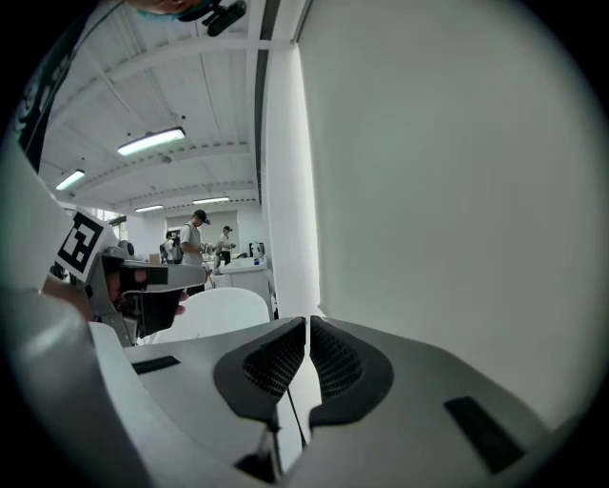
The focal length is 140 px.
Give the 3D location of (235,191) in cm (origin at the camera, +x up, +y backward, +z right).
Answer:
(167.9, -396.6, -209.8)

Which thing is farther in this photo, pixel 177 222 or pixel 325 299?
pixel 177 222

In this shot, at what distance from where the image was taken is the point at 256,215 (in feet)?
15.98

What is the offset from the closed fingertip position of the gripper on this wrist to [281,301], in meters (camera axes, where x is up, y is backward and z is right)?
(-0.182, -0.483, -0.094)

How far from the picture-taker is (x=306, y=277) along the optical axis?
1.987ft

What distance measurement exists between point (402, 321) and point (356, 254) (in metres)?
0.18

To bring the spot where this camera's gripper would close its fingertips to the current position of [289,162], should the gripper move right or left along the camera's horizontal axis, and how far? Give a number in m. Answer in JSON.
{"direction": "left", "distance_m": 0.058}

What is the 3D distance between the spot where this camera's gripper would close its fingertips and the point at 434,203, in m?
0.21

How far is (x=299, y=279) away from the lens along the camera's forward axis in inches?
23.63

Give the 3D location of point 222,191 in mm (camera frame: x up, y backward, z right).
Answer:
(1656, -3812, -2467)

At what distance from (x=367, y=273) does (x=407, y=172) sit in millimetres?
211

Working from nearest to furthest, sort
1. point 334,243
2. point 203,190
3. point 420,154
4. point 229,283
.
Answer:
point 420,154 < point 334,243 < point 229,283 < point 203,190

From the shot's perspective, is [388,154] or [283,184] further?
[283,184]

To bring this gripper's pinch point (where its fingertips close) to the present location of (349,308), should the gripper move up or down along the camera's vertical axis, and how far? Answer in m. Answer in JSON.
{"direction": "down", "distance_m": 0.119}

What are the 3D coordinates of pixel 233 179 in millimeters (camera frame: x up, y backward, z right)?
(1879, -3600, -1999)

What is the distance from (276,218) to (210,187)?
14.646 feet

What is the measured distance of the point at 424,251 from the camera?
0.559 feet

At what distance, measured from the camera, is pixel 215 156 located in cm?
224.3

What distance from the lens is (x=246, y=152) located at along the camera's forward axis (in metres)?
2.34

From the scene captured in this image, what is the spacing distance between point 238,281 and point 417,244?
1722 mm

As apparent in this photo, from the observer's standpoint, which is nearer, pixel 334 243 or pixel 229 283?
pixel 334 243

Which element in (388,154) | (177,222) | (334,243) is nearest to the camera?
(388,154)

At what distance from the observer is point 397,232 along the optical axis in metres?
0.22

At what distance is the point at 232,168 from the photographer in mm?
3004

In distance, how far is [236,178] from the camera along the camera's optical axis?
3.58 m

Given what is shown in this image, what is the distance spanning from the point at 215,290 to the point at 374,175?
1.30 meters

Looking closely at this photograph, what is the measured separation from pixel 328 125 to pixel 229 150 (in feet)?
9.14
